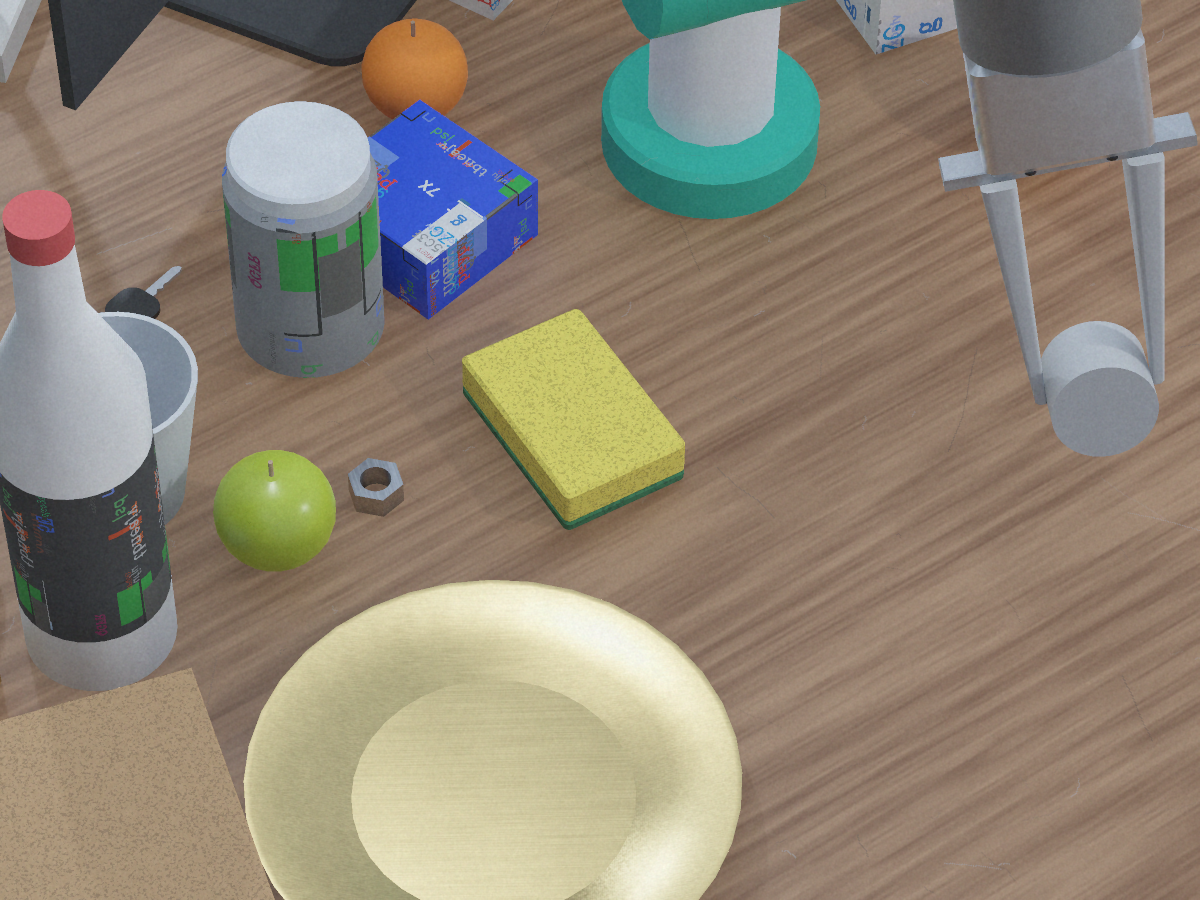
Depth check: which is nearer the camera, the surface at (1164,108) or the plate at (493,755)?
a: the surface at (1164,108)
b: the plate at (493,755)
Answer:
b
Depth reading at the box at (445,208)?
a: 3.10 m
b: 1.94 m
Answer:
b
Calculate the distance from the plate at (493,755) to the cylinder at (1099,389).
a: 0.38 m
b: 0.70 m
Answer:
a
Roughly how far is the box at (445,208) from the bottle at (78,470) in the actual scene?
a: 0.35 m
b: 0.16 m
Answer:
a
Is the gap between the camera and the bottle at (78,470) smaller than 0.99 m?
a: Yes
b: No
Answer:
b
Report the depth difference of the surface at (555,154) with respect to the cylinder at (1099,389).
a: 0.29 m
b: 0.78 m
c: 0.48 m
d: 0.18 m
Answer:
c
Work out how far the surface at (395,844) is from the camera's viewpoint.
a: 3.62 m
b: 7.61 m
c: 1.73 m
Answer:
c
